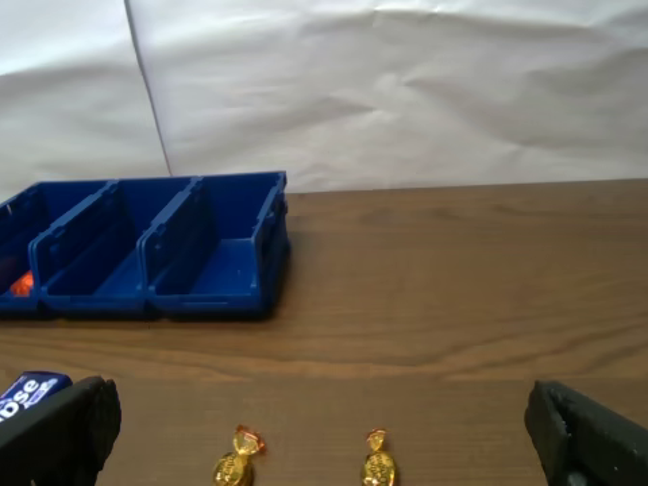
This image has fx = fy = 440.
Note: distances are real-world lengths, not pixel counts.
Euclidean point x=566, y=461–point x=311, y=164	21.2 inches
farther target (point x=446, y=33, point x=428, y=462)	point x=446, y=33
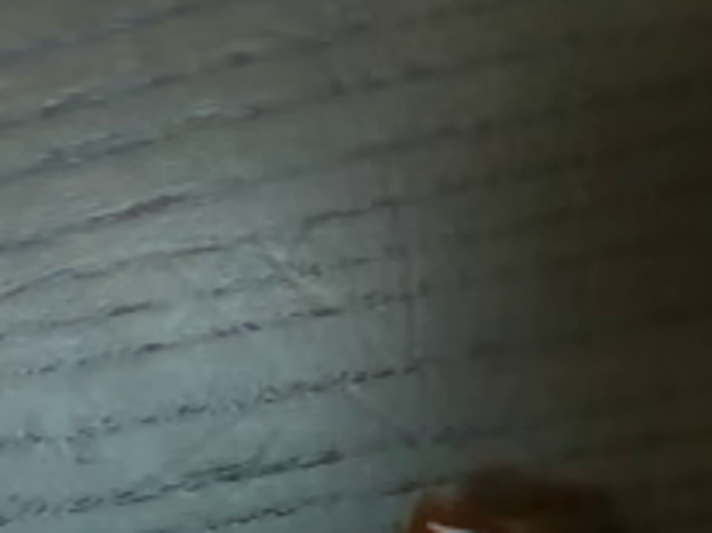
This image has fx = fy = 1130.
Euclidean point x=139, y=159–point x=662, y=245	1.8 inches
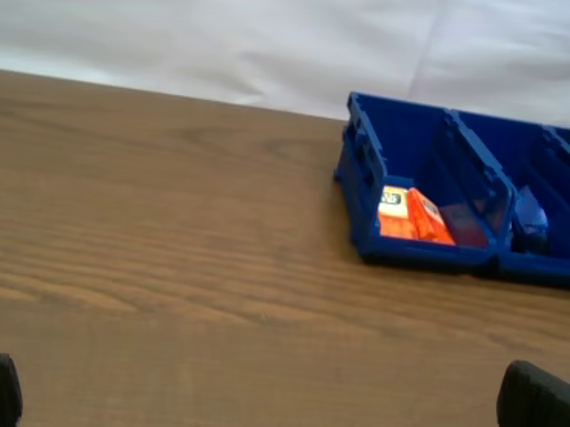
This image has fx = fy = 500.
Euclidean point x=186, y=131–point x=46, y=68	7.8 inches
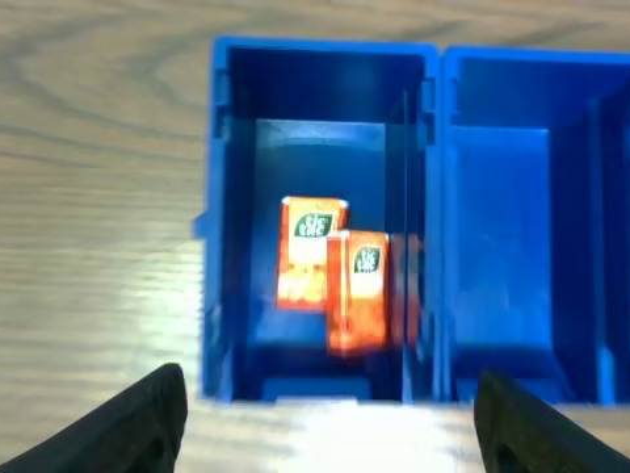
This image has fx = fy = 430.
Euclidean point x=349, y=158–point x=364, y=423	6.2 inches
